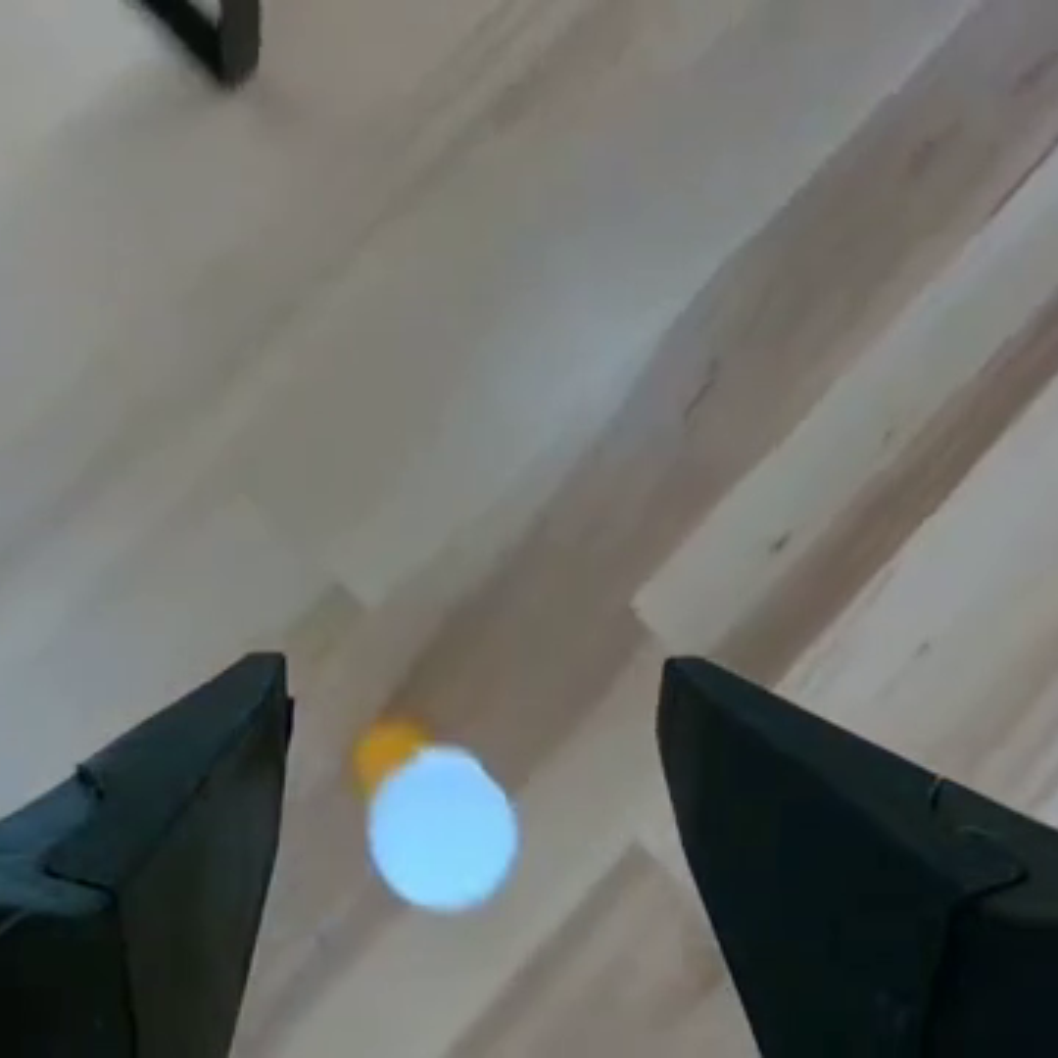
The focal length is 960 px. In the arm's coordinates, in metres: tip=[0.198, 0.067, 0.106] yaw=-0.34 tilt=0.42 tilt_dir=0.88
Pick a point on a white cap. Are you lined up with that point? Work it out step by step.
White cap: pixel (442, 821)
Spot straight below the gripper: (374, 642)
Error right in the picture ≈ 0.005 m
Error up in the picture ≈ -0.028 m
Picture right, in the arm's axes = (cos(yaw), sin(yaw)) = (cos(-0.34), sin(-0.34)) = (0.943, -0.333)
Picture up, in the arm's axes = (-sin(yaw), cos(yaw)) = (0.333, 0.943)
Move = error right × picture right + error up × picture up = 0.005 × (0.943, -0.333) + (-0.028) × (0.333, 0.943) = (-0.005, -0.028) m
Goal = tip + move = (0.198, 0.067) + (-0.005, -0.028) = (0.193, 0.039) m
Distance to move = √((-0.005)² + (-0.028)²) = 0.028 m
Lined up (within 0.02 m)? 0.028 ≥ 0.02, so no
